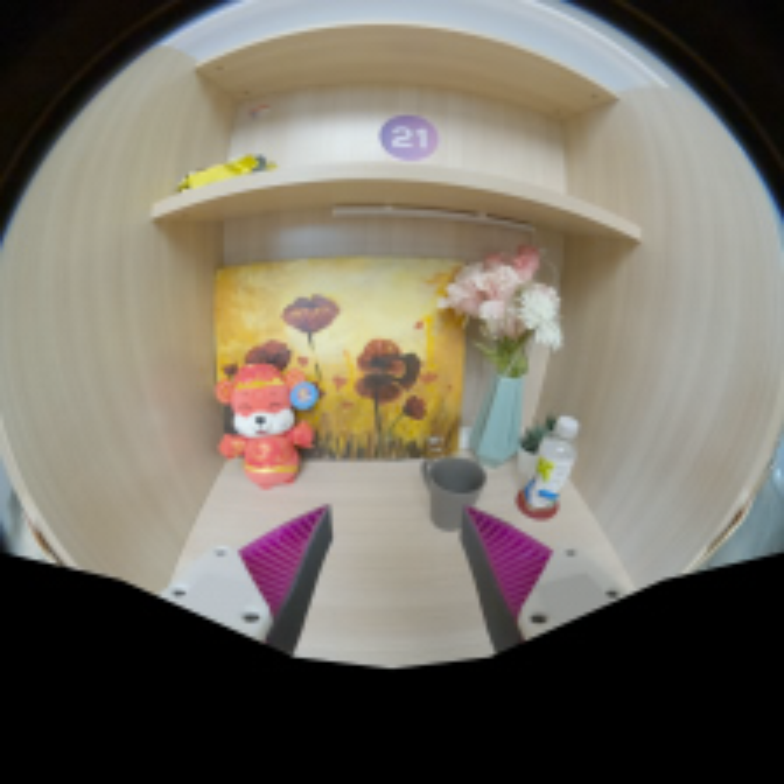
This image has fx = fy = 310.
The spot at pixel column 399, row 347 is 23.3 cm above the work surface.
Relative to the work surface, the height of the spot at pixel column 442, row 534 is 0.0 cm.
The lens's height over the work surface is 40.9 cm.
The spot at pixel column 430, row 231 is 45.6 cm above the work surface.
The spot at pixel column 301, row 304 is 31.4 cm above the work surface.
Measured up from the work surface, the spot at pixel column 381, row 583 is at 0.0 cm.
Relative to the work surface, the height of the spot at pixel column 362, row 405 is 12.4 cm.
